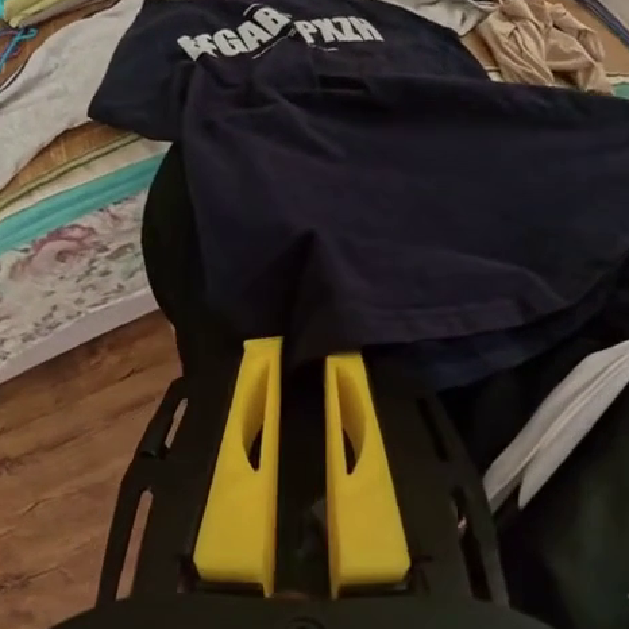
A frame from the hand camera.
The photo places point (127,146) at a depth of 340 mm.
The photo places point (172,15) at a depth of 411 mm.
Going straight from point (110,413) to point (172,15) covers 770 mm.
